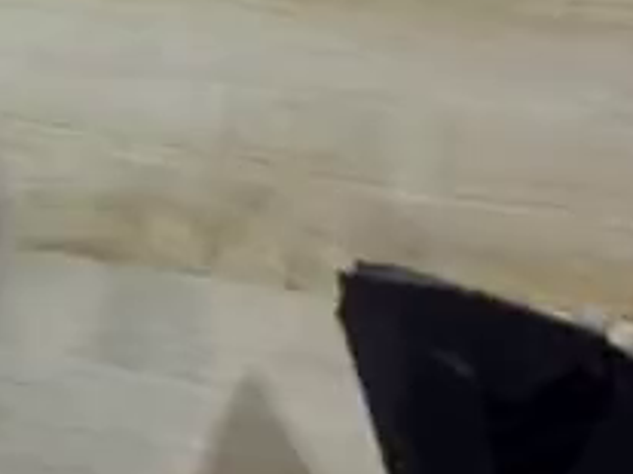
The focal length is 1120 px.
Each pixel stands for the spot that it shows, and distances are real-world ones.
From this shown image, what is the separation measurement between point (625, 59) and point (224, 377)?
0.720 feet

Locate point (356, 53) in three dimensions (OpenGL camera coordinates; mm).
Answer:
(17, 83, -521)

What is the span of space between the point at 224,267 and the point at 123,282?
0.046m

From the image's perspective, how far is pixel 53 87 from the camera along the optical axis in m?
0.520

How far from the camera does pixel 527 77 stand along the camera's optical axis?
51.6 cm

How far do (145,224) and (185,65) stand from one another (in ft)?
0.258

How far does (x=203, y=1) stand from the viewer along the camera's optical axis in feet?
1.736

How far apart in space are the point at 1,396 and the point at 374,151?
0.198m

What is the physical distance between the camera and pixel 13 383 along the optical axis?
1.601 feet

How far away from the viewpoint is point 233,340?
0.491m

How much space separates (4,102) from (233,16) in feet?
0.381

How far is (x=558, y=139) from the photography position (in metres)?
0.509

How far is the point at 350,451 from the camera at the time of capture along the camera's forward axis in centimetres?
47.9

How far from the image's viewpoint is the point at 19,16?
0.530 m

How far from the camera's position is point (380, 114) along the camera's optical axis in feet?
1.685

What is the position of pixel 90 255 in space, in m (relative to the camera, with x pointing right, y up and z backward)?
(-0.102, -0.009, -0.501)

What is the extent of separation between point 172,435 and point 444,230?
0.146 m

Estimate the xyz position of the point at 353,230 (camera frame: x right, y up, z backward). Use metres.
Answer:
(0.014, 0.003, -0.501)
